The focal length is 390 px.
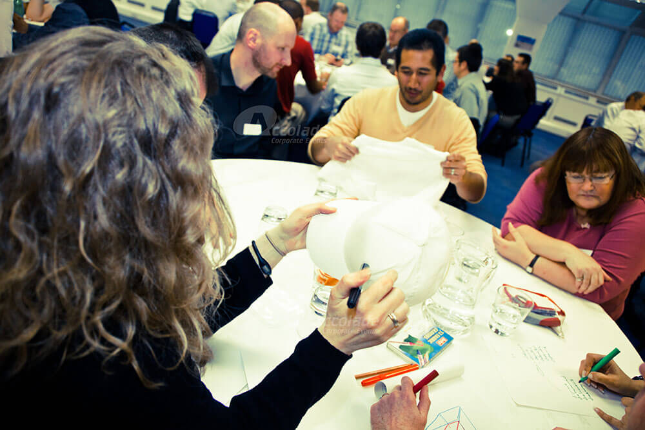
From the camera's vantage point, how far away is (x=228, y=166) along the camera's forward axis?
1.94 m

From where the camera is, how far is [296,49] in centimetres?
358

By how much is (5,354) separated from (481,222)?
1869 mm

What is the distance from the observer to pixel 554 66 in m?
9.70

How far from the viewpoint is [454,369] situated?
95 centimetres

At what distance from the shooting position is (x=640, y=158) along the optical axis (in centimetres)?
506

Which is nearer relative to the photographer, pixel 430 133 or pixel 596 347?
pixel 596 347

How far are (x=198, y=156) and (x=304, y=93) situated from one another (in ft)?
12.1

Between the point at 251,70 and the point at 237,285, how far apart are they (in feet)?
6.15

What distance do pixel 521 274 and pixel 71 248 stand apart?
1516 millimetres

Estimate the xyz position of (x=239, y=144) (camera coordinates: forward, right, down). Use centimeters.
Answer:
(257, -55, -47)

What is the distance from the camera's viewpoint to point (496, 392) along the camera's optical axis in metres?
0.95

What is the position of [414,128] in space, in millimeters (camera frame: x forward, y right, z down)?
(2221, 529, -498)

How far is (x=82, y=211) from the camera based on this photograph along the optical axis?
515mm

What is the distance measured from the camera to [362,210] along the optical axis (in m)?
0.92

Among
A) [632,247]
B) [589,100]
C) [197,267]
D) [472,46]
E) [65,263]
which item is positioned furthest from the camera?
[589,100]

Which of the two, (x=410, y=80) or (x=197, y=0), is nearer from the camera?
(x=410, y=80)

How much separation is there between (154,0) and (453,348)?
10967mm

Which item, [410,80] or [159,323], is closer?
[159,323]

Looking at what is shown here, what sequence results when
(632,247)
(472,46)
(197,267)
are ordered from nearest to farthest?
1. (197,267)
2. (632,247)
3. (472,46)

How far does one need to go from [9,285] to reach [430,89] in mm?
2108

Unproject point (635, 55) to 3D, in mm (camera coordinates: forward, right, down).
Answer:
(8891, 7204, -3687)

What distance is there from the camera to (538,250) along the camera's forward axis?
1.57m
